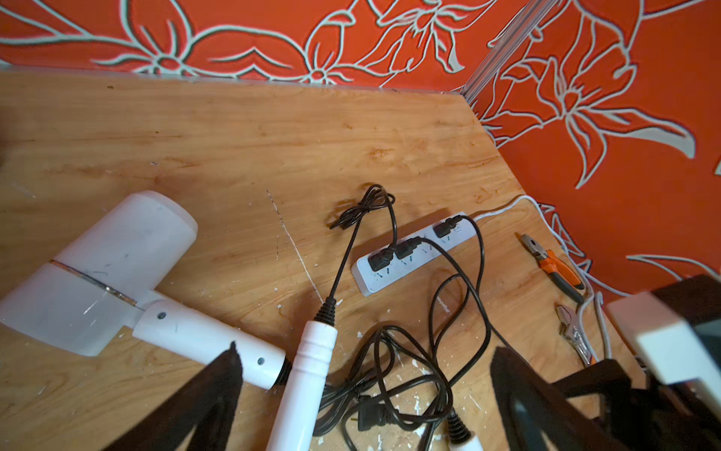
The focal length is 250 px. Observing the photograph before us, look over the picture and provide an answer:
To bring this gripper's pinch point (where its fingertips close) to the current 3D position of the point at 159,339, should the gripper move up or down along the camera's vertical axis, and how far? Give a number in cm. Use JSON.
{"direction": "down", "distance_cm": 4.1}

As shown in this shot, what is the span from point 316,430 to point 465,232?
0.325 metres

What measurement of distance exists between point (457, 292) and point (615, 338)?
37.2 centimetres

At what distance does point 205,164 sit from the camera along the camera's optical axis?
32.1cm

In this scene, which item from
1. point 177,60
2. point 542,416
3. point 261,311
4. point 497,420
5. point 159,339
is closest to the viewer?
point 542,416

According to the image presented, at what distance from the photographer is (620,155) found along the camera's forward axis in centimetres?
51.2

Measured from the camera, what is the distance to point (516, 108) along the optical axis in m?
0.655

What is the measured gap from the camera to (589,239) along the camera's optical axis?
579 millimetres

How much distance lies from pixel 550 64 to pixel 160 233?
78.0 cm

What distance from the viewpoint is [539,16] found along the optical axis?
0.572 meters

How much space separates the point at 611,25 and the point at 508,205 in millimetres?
370

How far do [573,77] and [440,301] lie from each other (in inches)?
21.90

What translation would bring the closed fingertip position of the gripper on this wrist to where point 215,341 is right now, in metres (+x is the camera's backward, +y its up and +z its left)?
(-0.121, -0.048, 0.128)

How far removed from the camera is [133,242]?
203 millimetres

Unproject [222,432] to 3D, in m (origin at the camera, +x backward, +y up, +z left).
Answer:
(-0.084, -0.067, 0.048)

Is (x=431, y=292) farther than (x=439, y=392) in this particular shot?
Yes

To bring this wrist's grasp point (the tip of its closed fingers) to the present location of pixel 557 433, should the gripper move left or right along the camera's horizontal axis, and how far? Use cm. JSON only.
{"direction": "right", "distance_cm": 4.8}

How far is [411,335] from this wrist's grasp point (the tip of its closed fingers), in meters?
0.261

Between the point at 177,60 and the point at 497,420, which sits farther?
the point at 177,60

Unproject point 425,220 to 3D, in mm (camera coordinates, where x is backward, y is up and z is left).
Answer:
(-432, -4, -104)

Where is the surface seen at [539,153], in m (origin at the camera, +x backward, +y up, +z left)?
(-0.632, 0.150, -0.436)

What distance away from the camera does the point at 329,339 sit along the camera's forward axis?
245mm

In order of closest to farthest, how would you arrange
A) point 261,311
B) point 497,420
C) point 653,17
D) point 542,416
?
1. point 542,416
2. point 261,311
3. point 497,420
4. point 653,17

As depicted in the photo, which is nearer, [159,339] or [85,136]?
[159,339]

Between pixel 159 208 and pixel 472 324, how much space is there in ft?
1.332

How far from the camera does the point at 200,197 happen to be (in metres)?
0.301

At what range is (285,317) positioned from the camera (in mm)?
281
